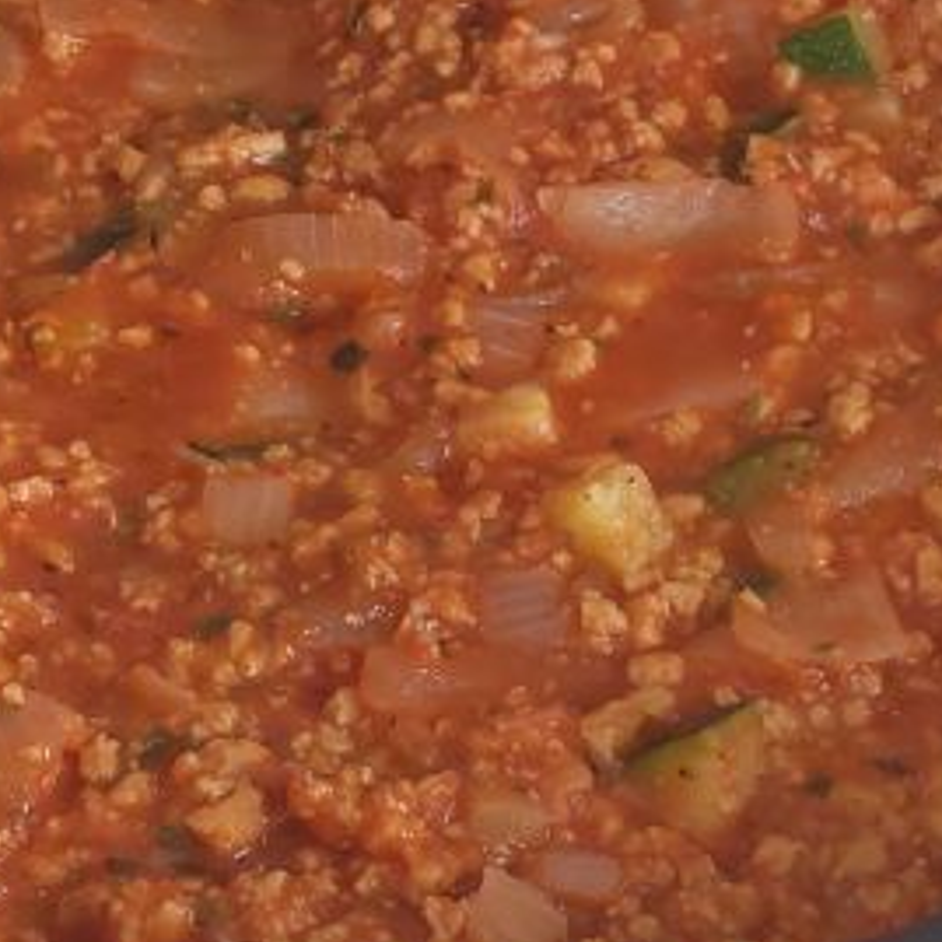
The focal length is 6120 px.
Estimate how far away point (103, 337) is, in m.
0.66
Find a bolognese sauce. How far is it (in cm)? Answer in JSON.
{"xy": [285, 267], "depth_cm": 66.8}
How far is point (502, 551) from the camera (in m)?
0.64
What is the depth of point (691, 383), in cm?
65.7
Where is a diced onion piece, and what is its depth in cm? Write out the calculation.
Position in the image: (674, 218)
Endpoints: (544, 218), (800, 222)
Size in the image = √((800 - 544)² + (222 - 218)²) = 256 px
Real size ≈ 2.8 cm
Distance = focal length × real size / size in the image = 6120 × 2.8 / 256 = 66.9 cm
